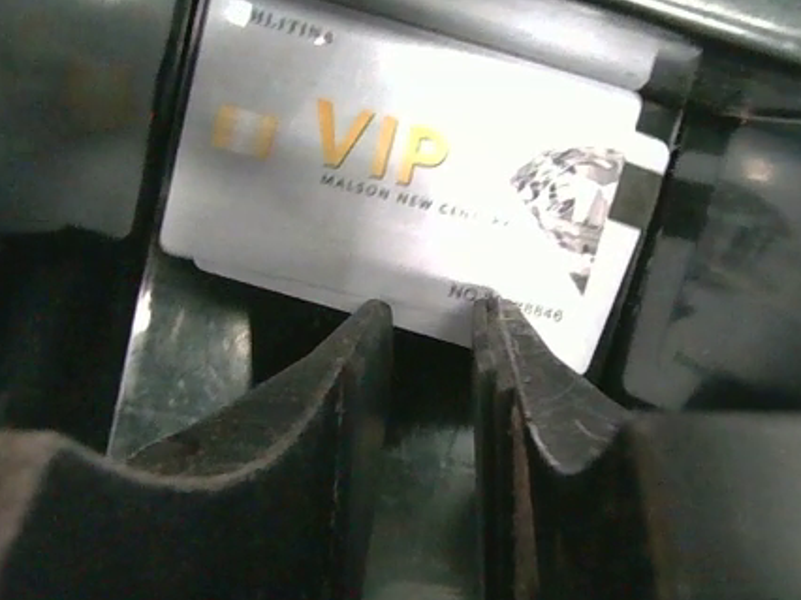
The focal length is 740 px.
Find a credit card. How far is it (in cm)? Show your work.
Location: (367, 157)
Opposite edges: (187, 113), (637, 243)
Apparent size = √((637 − 187)² + (243 − 113)²) = 468 px
Actual size ≈ 9.4 cm
Depth = focal length × actual size / apparent size = 740 × 9.4 / 468 = 14.9 cm
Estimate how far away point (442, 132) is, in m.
0.146
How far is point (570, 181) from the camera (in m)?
0.152
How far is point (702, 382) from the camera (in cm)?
12.7
